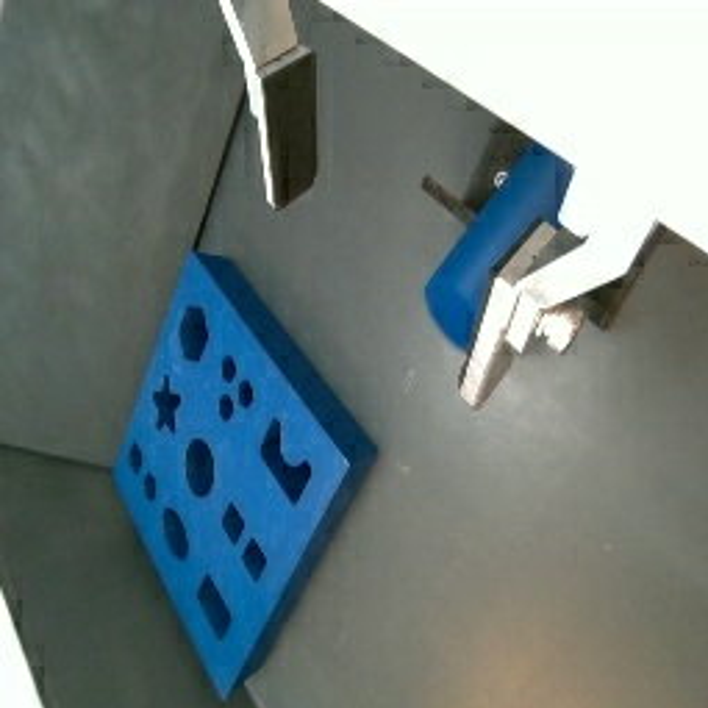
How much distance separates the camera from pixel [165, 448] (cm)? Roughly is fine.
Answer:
44 cm
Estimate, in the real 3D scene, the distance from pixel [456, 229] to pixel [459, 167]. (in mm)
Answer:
35 mm
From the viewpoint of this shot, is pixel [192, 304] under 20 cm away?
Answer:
Nope
